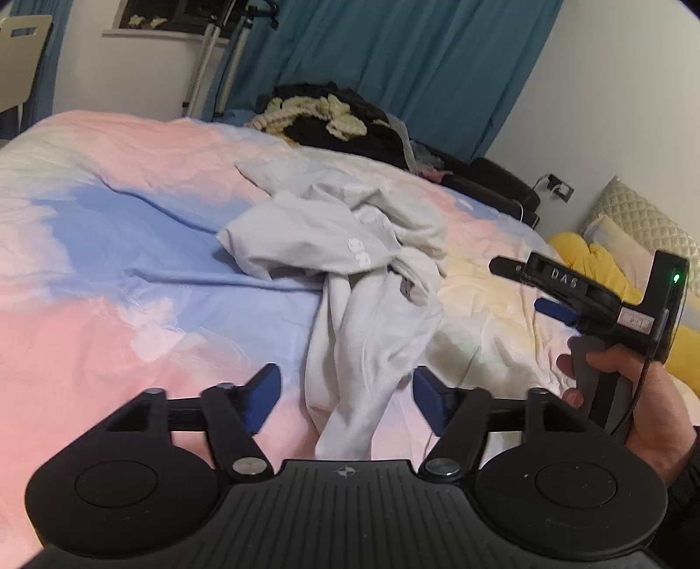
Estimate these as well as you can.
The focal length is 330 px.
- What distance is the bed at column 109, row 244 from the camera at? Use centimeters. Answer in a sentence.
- The range from the camera to the bed at column 109, row 244 is 24.6 centimeters.
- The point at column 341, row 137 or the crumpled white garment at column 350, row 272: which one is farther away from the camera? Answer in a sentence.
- In this photo, of the point at column 341, row 137 and the crumpled white garment at column 350, row 272, the more distant one is the point at column 341, row 137.
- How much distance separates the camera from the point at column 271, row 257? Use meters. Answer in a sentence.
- The distance between the lens and the point at column 271, row 257 is 0.281 meters.
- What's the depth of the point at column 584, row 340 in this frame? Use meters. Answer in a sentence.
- The distance between the lens and the point at column 584, row 340 is 0.226 meters.
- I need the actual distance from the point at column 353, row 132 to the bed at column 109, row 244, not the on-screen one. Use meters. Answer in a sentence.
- Measured in 3D, the distance from the point at column 353, row 132 to the bed at column 109, row 244 is 1.201 meters.
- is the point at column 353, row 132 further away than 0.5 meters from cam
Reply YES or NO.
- YES
